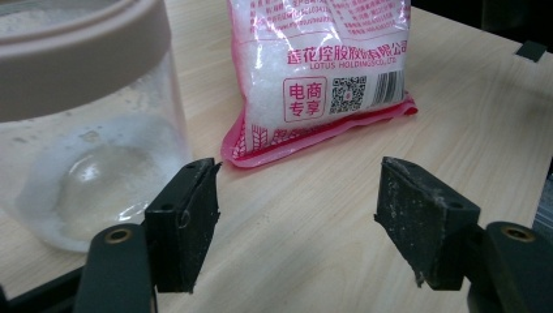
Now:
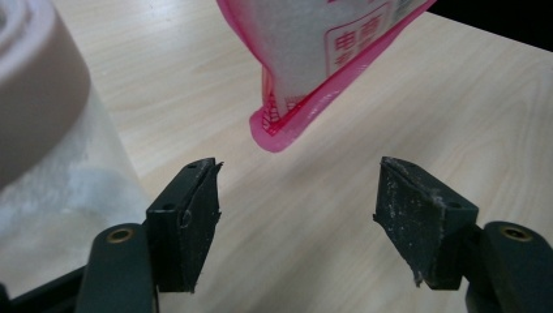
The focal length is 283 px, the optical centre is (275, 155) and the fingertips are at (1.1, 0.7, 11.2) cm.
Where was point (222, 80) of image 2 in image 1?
[223, 59]
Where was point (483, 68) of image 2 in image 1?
[454, 52]
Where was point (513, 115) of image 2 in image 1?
[475, 88]
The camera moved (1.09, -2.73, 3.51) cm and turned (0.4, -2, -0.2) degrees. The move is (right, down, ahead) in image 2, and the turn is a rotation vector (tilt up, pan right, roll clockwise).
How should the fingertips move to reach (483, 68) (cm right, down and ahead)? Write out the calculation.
Same point in image 1: (454, 52)
Lens distortion: small
Corrected for the turn = (454, 52) rotated by (-0.4, 2, 0.2) degrees = (468, 53)
Disparity in x = 468 - 483 = -15 px
Pixels from centre = 468 - 275 = 193 px
Depth = (focal length * move right - pixels from centre * move ahead) / disparity = (283 * 1.09 - 193 * 3.51) / (-15) = (308.47 - 677.43) / (-15) = -368.96 / (-15) = 24.6 cm
Right of the camera: about 18.3 cm
Down from the camera: about -7.7 cm
Offset = (right, down, depth) - fingertips = (18.3, -7.7, 24.6) - (1.1, 0.7, 11.2) = (17.2, -8.4, 13.4) cm
Between the fingers? no
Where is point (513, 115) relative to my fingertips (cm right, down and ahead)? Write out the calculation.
Same point in image 1: (475, 88)
Lens distortion: small
Corrected for the turn = (475, 88) rotated by (-0.4, 2, 0.2) degrees = (490, 89)
Disparity in y = 89 - 115 = -26 px
Pixels from centre = 89 - 155 = -66 px
Depth = (focal length * move down - pixels from centre * move ahead) / disparity = (283 * (-2.73) - (-66) * 3.51) / (-26) = (-772.59 - (-231.66)) / (-26) = -540.93 / (-26) = 20.8 cm
Right of the camera: about 17.7 cm
Down from the camera: about -3.0 cm
Offset = (right, down, depth) - fingertips = (17.7, -3.0, 20.8) - (1.1, 0.7, 11.2) = (16.6, -3.7, 9.6) cm
Between the fingers? no
